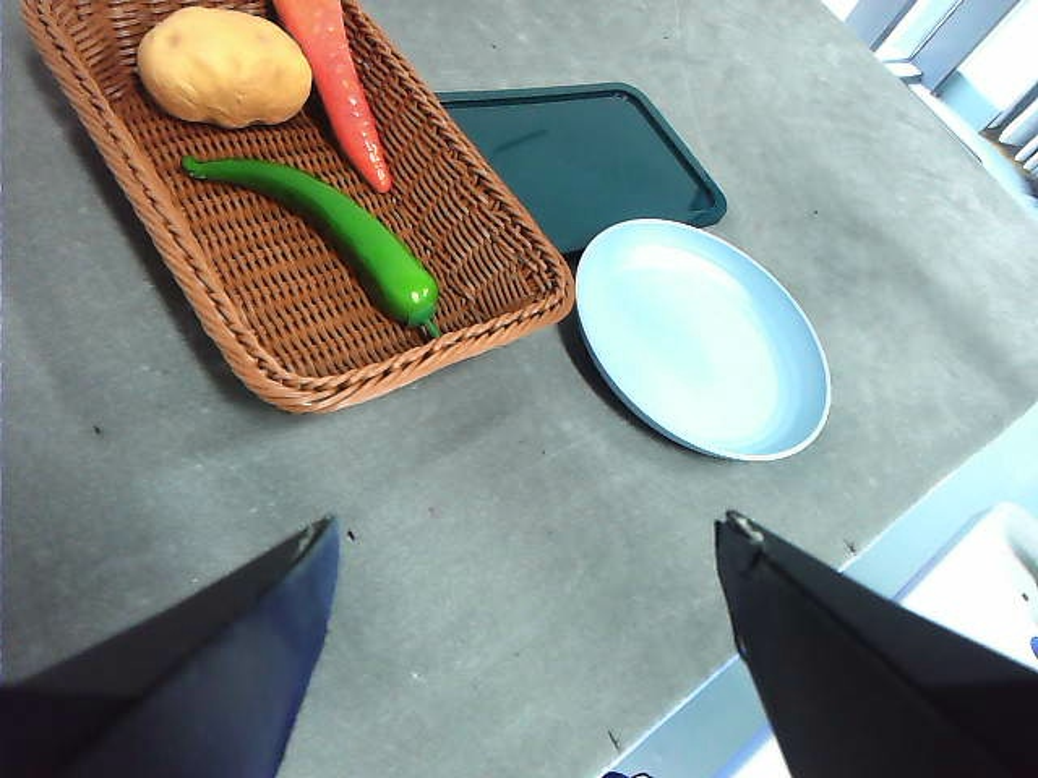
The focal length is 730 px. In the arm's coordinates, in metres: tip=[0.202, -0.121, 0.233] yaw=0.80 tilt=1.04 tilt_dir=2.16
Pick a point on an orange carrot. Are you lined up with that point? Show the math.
Orange carrot: at (336, 81)
Where the gripper would land if lowered vertically: (343, 770)
Gap right in the image ≈ -0.069 m
Gap up in the image ≈ 0.360 m
Image right, in the arm's axes = (cos(yaw), sin(yaw)) = (cos(0.80), sin(0.80)) = (0.697, 0.717)
Image up, in the arm's axes = (-sin(yaw), cos(yaw)) = (-0.717, 0.697)
Move = gap right * image right + gap up * image up = -0.069 * (0.697, 0.717) + 0.360 * (-0.717, 0.697) = (-0.306, 0.201) m
Target = tip + move = (0.202, -0.121) + (-0.306, 0.201) = (-0.104, 0.080) m
Distance to move = sqrt((-0.306)^2 + 0.201^2) = 0.366 m
Lined up (within 0.02 m)? 0.366 >= 0.02, so no
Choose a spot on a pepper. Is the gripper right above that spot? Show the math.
Pepper: at (333, 226)
Where the gripper would land if lowered vertically: (343, 770)
Gap right in the image ≈ -0.053 m
Gap up in the image ≈ 0.260 m
Image right, in the arm's axes = (cos(yaw), sin(yaw)) = (cos(0.80), sin(0.80)) = (0.697, 0.717)
Image up, in the arm's axes = (-sin(yaw), cos(yaw)) = (-0.717, 0.697)
Move = gap right * image right + gap up * image up = -0.053 * (0.697, 0.717) + 0.260 * (-0.717, 0.697) = (-0.223, 0.143) m
Target = tip + move = (0.202, -0.121) + (-0.223, 0.143) = (-0.021, 0.022) m
Distance to move = sqrt((-0.223)^2 + 0.143^2) = 0.265 m
Lined up (within 0.02 m)? 0.265 >= 0.02, so no
